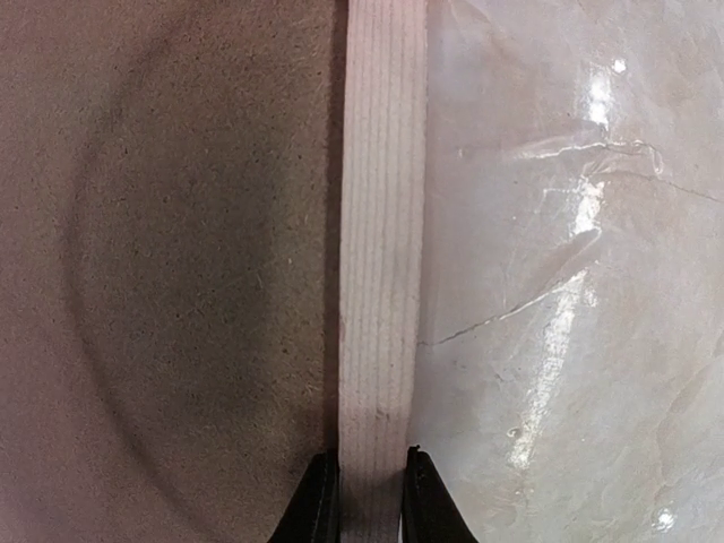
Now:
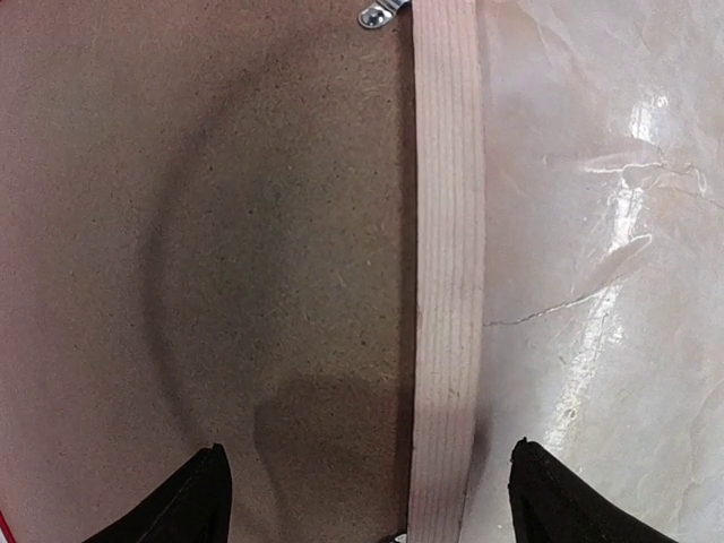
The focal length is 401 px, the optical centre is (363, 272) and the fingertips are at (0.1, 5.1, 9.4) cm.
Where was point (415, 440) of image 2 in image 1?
[340, 461]
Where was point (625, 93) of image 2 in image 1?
[556, 65]
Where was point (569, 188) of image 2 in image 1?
[493, 183]
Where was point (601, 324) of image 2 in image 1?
[542, 334]
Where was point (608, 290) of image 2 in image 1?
[548, 296]
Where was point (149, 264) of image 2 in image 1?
[68, 255]
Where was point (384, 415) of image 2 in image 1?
[310, 429]
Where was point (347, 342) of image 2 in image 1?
[267, 348]
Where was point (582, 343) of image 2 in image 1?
[521, 357]
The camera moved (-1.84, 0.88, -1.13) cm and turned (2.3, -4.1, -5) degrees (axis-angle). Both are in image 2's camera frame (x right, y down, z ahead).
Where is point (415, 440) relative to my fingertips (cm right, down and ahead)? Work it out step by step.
Match in image 1: (340, 461)
Lens distortion: too large to triangulate
Depth by eye ≈ 10.9 cm
Right of the camera ≈ 1.5 cm
Down from the camera ≈ 4.9 cm
Offset = (right, down, depth) − fingertips = (1.5, 4.9, 10.9) − (0.1, 5.1, 9.4) = (1.4, -0.2, 1.5) cm
Between the fingers? maybe
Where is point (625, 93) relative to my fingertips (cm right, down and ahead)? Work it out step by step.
Match in image 1: (556, 65)
Lens distortion: too large to triangulate
Depth by eye ≈ 9.2 cm
Right of the camera ≈ 7.7 cm
Down from the camera ≈ -5.3 cm
Offset = (right, down, depth) − fingertips = (7.7, -5.3, 9.2) − (0.1, 5.1, 9.4) = (7.6, -10.4, -0.2) cm
Between the fingers? no
